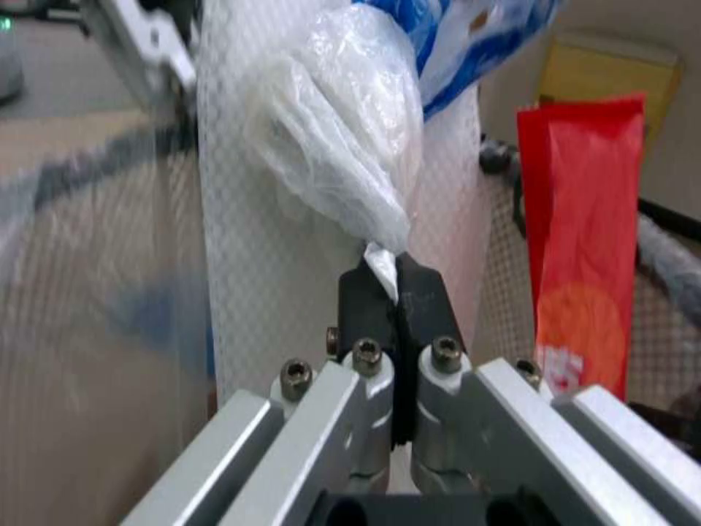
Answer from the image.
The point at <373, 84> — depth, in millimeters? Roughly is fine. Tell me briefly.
116 millimetres or so.
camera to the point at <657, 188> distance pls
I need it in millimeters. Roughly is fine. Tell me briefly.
About 1197 millimetres.
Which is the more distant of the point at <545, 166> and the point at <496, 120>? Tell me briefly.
That's the point at <496, 120>.
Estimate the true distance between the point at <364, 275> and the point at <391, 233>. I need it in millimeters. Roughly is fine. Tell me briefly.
About 13 millimetres apart.
